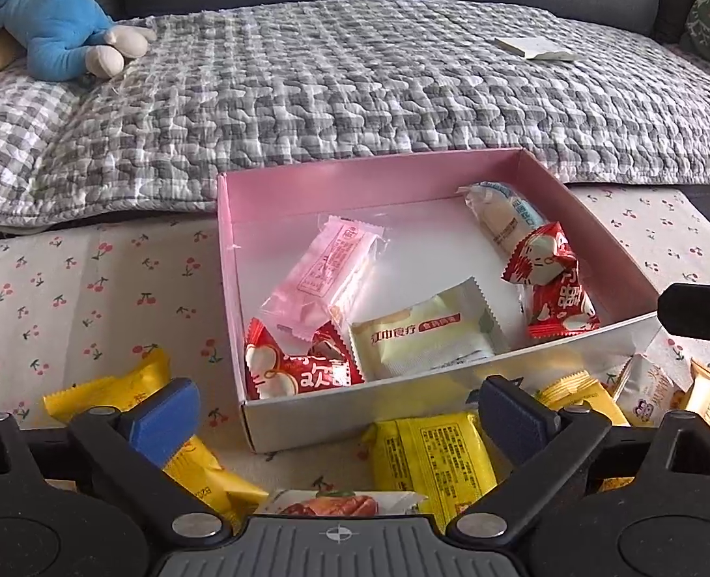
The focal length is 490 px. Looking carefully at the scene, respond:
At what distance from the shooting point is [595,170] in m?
0.419

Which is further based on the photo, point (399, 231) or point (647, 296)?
point (399, 231)

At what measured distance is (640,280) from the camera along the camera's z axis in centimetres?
27.7

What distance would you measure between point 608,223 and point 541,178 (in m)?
0.088

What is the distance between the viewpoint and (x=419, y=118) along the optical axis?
0.406 metres

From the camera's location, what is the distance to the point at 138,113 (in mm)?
393

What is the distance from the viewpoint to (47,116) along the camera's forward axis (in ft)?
1.459

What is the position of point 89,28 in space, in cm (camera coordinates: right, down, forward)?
(-36.8, -35.7, 53.1)

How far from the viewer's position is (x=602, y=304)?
0.315 meters

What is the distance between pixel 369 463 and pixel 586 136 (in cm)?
37.1

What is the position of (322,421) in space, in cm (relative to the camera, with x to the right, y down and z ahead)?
(-1.5, 6.2, 22.3)

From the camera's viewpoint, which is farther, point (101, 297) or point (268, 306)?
point (101, 297)

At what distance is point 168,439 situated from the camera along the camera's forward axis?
0.113 metres

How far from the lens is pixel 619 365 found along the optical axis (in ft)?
0.912

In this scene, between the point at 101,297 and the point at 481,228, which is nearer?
the point at 101,297

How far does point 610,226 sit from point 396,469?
309 mm

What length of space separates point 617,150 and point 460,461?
379 mm

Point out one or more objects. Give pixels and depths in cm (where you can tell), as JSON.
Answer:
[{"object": "pink box", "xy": [380, 182], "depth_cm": 37.4}, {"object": "checked quilt", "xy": [373, 97], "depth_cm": 41.1}, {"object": "pink packet", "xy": [324, 276], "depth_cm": 28.6}, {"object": "clear white-blue packet", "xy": [503, 217]}, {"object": "pale green packet", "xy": [425, 338], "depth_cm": 27.4}, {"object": "cherry-print tablecloth", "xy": [15, 299], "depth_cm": 29.9}]
